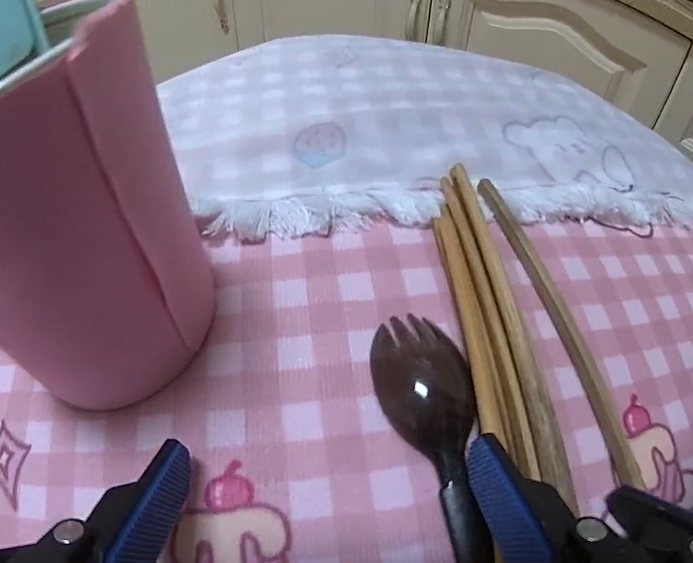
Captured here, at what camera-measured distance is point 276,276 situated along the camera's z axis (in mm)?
161

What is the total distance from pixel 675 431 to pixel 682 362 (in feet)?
0.113

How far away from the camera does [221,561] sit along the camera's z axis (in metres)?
0.099

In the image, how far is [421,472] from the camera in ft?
0.388

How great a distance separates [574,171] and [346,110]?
0.130m

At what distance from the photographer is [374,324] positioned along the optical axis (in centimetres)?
14.9

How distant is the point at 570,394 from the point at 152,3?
3.616 ft

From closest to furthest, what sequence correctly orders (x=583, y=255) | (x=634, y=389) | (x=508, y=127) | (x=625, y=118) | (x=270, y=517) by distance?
1. (x=270, y=517)
2. (x=634, y=389)
3. (x=583, y=255)
4. (x=508, y=127)
5. (x=625, y=118)

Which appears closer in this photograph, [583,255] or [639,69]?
[583,255]

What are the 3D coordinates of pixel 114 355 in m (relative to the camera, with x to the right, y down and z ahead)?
(-0.066, 0.019, 0.108)

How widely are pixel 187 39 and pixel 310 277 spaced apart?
0.963 m

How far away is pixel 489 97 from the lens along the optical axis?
0.817 feet

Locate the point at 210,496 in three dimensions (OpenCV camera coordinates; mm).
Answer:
(-40, 63, 111)

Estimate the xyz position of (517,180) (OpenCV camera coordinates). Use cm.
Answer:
(8.5, -5.2, 19.8)

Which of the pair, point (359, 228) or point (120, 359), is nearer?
point (120, 359)

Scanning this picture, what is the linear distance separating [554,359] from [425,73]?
207 mm

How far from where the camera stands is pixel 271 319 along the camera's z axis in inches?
5.87

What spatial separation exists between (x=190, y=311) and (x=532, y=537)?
11.3 cm

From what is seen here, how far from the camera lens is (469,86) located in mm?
255

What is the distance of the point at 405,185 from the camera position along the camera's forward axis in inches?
7.49

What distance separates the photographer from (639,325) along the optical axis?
154mm

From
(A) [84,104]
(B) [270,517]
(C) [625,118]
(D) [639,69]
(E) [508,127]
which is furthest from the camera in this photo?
(D) [639,69]

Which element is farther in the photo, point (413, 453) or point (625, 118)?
point (625, 118)
